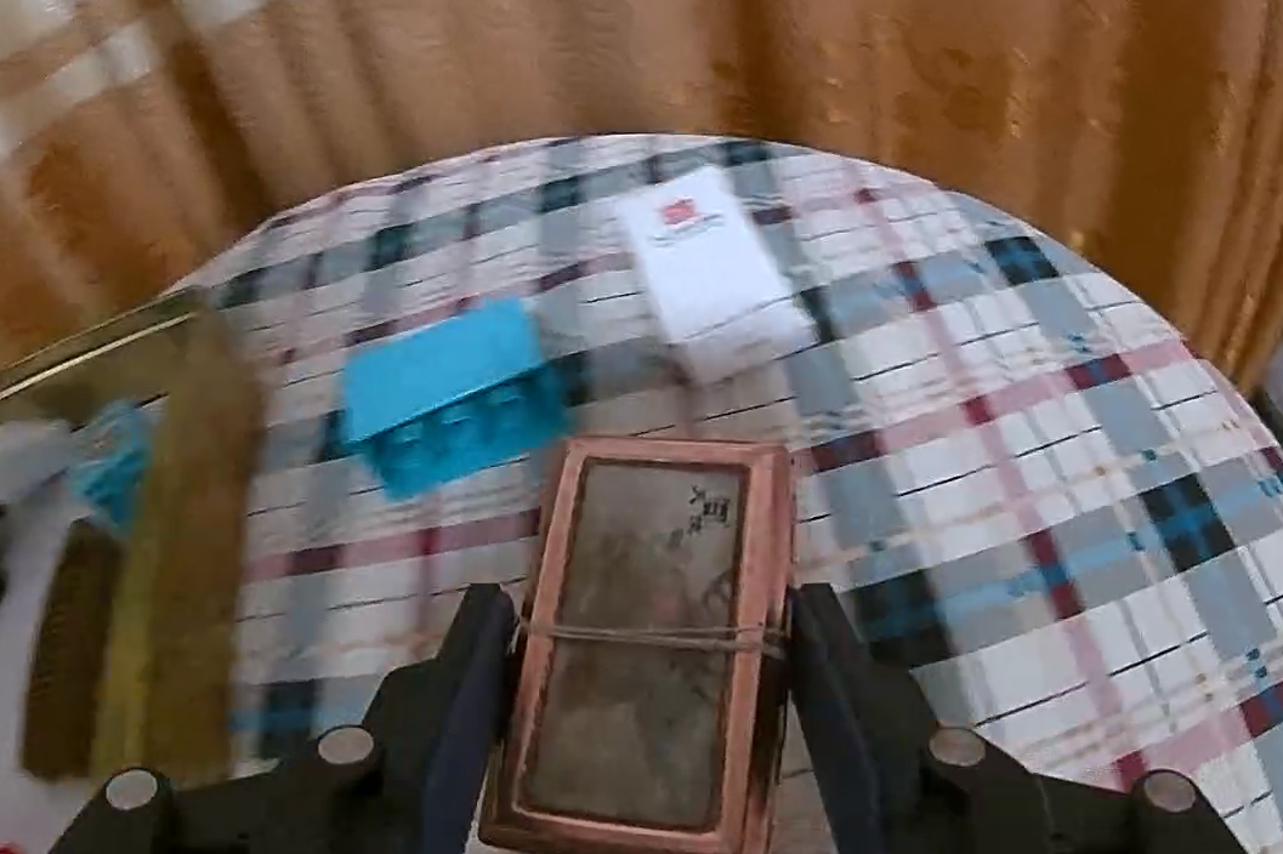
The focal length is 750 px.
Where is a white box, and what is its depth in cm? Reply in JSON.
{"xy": [727, 311], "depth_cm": 21.7}
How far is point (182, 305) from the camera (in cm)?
25.6
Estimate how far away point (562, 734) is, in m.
0.105
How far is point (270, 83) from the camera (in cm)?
37.2
